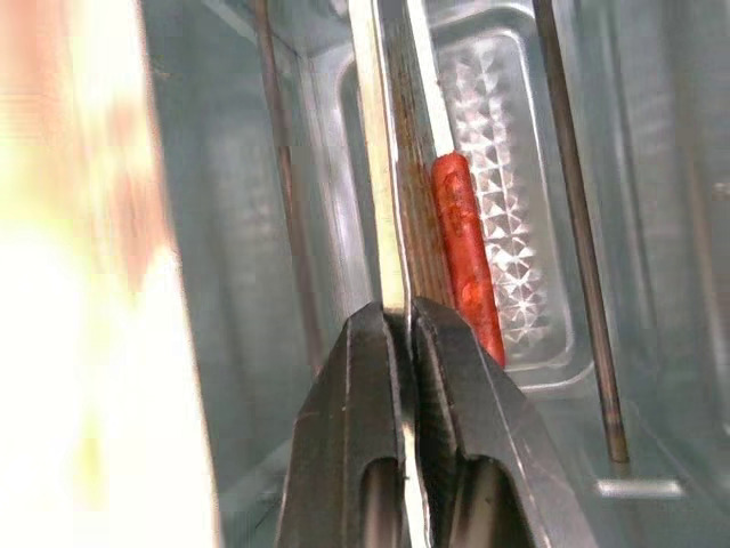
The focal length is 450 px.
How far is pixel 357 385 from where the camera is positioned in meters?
0.066

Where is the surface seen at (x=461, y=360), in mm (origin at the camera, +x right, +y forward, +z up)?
(16, 71, -14)

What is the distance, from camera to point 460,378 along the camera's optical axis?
67 mm

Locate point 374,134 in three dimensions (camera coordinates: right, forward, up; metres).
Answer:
(0.003, 0.093, 0.029)

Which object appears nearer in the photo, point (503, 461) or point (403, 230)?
point (503, 461)

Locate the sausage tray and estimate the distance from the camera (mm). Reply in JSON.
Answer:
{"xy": [399, 218], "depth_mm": 90}

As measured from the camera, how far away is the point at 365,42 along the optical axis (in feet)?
0.308

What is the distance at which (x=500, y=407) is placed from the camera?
6.4 centimetres

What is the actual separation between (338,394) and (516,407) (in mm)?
26

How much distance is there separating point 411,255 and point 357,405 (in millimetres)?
38

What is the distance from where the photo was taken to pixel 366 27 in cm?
9.4

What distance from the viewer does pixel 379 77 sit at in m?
0.093

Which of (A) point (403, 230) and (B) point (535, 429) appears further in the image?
(A) point (403, 230)

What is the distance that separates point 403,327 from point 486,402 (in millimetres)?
24

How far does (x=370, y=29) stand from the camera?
94 millimetres

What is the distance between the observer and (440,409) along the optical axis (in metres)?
0.066
